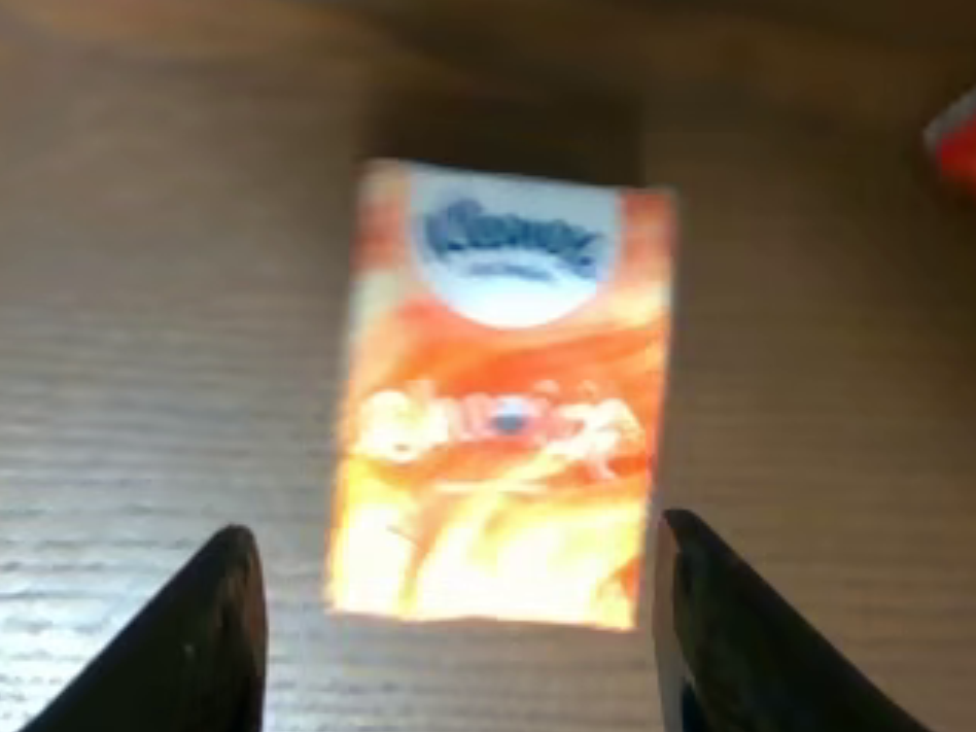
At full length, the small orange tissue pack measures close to 6.6 cm.
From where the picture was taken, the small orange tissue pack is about 15.1 cm away.
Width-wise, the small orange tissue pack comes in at 4.7 cm.
